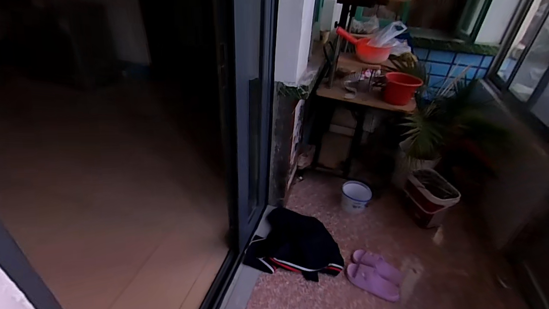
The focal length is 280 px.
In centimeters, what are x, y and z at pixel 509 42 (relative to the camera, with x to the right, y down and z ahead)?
(180.5, -85.8, 218.0)

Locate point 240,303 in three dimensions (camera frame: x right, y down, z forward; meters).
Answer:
(-0.165, 0.721, 1.374)

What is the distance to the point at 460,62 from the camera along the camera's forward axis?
229.1 centimetres

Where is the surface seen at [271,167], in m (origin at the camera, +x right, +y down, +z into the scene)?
(-0.020, 0.081, 1.736)

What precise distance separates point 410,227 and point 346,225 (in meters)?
0.38

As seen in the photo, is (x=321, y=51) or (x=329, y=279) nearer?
(x=329, y=279)

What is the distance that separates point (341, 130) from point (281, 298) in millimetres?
1550

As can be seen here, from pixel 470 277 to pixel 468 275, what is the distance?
0.02 meters

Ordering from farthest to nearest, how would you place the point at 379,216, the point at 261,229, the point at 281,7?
the point at 379,216, the point at 261,229, the point at 281,7

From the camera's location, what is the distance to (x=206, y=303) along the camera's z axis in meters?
1.36

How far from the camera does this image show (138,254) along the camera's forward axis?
5.115 feet

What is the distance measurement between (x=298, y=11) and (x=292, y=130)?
61.0cm

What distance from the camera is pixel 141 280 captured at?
1.46 m

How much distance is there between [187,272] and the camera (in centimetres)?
151.2

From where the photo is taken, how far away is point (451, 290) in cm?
143.6

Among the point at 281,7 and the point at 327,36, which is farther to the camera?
the point at 327,36

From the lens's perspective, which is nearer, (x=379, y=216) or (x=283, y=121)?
(x=283, y=121)

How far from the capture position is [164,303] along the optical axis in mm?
1398

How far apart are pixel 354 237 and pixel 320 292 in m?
0.45

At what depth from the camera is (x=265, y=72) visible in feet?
4.26

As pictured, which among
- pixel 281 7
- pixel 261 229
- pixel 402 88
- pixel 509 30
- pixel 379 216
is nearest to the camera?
pixel 281 7

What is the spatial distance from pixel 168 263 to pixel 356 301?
39.46 inches

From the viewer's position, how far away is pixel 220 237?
5.483 ft
